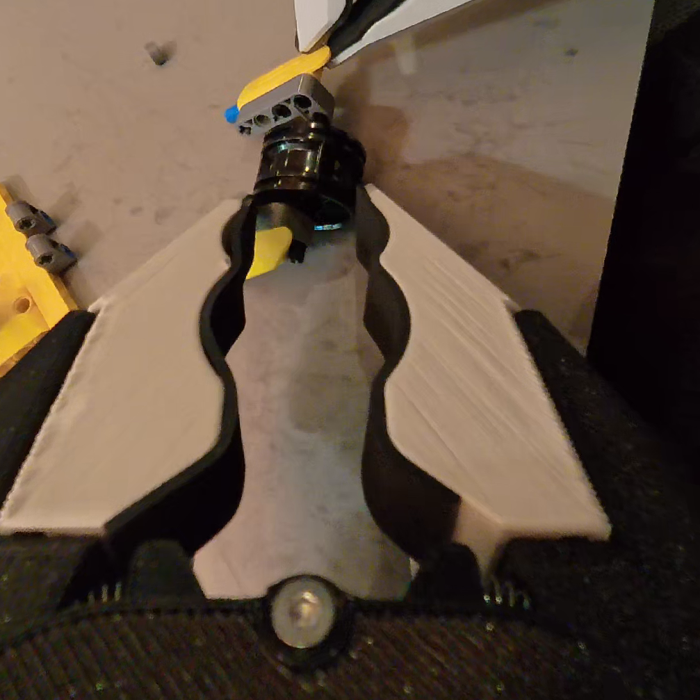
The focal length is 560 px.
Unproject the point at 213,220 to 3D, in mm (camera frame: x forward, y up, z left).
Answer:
(115, 29, 29)

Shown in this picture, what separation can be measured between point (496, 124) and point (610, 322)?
0.067 meters

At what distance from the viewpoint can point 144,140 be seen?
0.182 meters

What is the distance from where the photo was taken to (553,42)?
0.167 meters

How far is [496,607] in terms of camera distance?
0.069 metres

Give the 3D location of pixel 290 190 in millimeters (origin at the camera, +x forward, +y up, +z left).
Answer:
(138, 42, 16)

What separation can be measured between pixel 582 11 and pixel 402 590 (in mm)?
176

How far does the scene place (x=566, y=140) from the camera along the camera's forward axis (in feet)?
0.530

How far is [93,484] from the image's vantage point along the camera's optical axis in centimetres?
6.9

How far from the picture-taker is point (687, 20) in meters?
0.252

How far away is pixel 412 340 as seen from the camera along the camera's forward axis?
91 millimetres

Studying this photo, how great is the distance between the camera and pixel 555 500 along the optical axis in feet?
0.237

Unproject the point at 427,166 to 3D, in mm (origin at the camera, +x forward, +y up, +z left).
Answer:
(166, 58, -24)

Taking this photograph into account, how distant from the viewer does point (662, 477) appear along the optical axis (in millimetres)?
75
